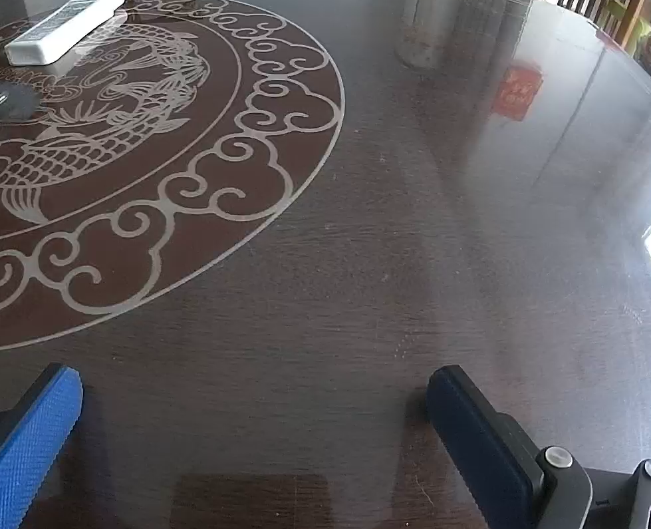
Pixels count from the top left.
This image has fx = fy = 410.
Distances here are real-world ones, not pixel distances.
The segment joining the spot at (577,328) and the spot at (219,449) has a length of 14 cm.
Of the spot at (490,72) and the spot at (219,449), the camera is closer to the spot at (219,449).
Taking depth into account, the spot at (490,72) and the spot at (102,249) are 28 cm apart.
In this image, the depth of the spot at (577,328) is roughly 15 cm.
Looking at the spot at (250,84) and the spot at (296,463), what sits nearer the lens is the spot at (296,463).
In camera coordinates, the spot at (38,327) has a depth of 11 cm.
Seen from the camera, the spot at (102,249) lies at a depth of 14 cm.
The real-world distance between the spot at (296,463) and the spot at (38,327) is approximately 10 cm.
